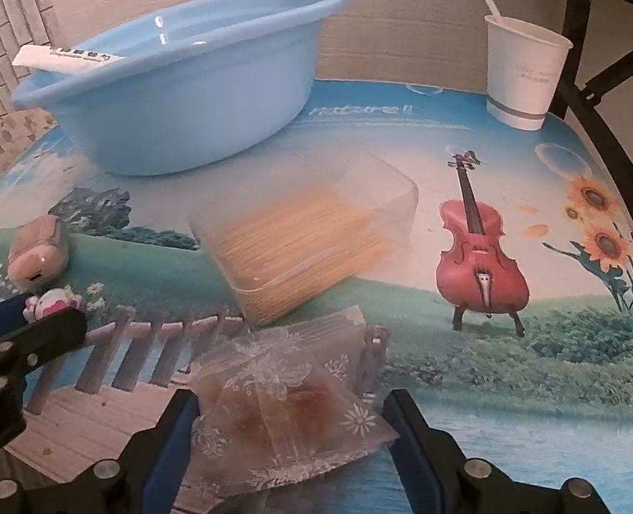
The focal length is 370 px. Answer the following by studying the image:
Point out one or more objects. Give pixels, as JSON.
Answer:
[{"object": "clear snack packet", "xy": [291, 398]}]

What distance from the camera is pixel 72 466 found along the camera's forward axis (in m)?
0.109

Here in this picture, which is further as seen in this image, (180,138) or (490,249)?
(180,138)

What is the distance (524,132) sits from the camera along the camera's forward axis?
258mm

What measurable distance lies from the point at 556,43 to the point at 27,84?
0.386 metres

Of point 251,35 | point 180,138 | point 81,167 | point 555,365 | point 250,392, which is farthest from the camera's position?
point 81,167

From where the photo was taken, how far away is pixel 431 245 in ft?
0.582

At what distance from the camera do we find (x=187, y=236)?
0.193 metres

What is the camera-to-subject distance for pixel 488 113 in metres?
0.278

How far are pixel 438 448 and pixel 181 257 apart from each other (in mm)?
152

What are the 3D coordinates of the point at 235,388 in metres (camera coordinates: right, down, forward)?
(-0.025, 0.040, 0.107)

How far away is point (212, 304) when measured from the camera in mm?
162

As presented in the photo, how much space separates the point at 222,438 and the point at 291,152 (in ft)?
0.616

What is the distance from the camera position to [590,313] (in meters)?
0.143

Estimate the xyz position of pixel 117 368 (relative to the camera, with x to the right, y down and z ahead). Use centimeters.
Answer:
(-8.7, 4.7, 14.1)

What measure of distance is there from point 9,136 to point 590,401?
5.154 feet

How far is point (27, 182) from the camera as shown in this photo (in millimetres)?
281

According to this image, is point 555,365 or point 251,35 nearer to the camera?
point 555,365
